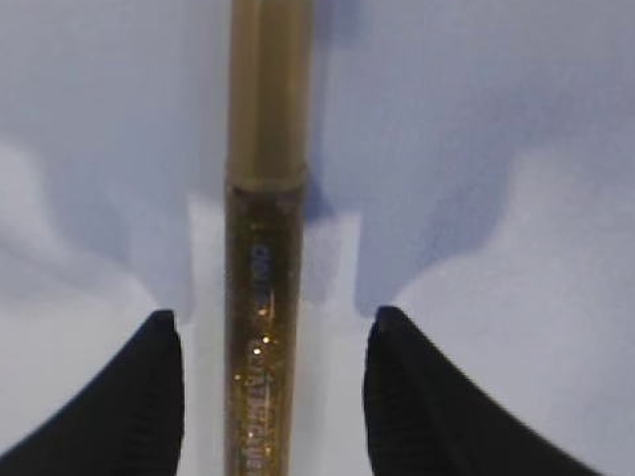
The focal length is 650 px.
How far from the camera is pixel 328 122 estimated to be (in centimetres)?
11.7

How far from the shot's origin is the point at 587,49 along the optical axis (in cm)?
11.2

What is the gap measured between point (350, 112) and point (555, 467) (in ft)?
0.22

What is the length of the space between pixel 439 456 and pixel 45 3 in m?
0.09

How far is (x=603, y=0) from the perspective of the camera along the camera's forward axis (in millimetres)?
108

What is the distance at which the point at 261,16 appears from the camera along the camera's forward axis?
0.321 ft

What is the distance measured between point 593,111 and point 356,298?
5.7cm

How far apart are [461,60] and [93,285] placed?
3.35 inches

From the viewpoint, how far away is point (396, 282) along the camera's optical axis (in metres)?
0.14

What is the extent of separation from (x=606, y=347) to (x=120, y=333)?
4.09 inches

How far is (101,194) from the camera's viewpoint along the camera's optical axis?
0.406 feet

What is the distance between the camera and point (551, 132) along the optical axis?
119 mm

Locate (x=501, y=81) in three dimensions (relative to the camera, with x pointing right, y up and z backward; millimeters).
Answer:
(32, 27, -114)

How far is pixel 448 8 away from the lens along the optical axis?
0.352ft

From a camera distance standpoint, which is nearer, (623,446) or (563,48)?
(563,48)

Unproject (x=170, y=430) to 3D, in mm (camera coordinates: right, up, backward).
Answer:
(-23, -30, -105)

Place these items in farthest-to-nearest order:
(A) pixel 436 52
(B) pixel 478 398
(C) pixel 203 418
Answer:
1. (C) pixel 203 418
2. (A) pixel 436 52
3. (B) pixel 478 398

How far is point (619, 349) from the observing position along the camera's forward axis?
14.6 centimetres

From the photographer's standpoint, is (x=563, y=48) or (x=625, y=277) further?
(x=625, y=277)

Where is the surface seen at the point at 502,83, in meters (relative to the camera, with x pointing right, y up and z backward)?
(0.032, 0.027, -0.114)

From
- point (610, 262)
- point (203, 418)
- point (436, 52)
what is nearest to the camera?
point (436, 52)
